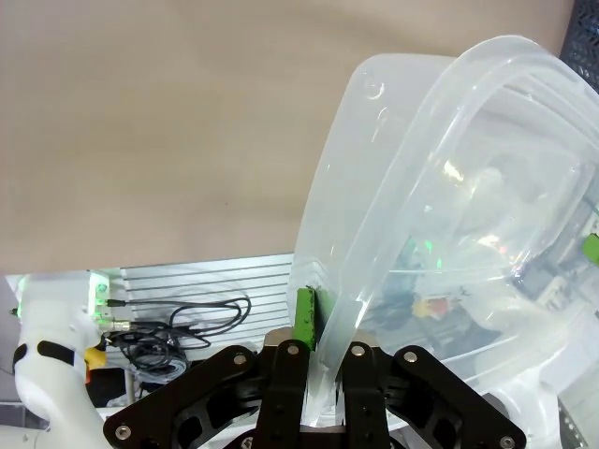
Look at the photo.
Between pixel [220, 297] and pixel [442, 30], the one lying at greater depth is pixel [220, 297].
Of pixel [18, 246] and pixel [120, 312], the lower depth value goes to pixel [18, 246].
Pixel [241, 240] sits 0.397m from the camera.
